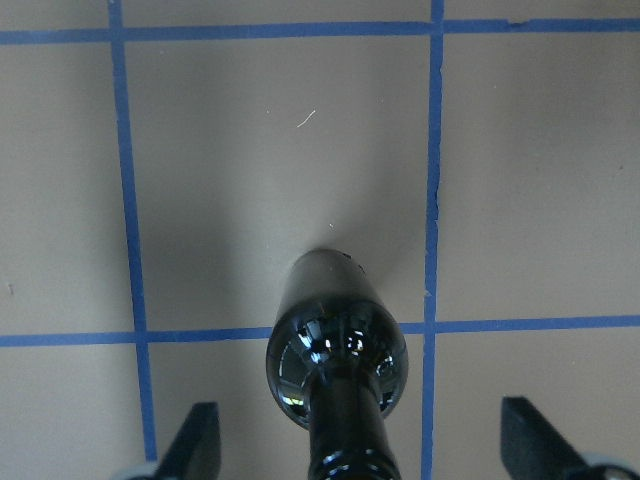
Question: point (386, 341) or point (75, 102) nearer to camera
Answer: Point (386, 341), I think.

Question: Checking: how far is point (386, 341) from point (75, 102)?
Answer: About 29.7 centimeters, straight-line.

Question: Camera distance of point (7, 405)?
Answer: The depth is 39.1 centimeters.

Question: the depth at point (243, 77)?
Answer: Approximately 35.2 centimeters.

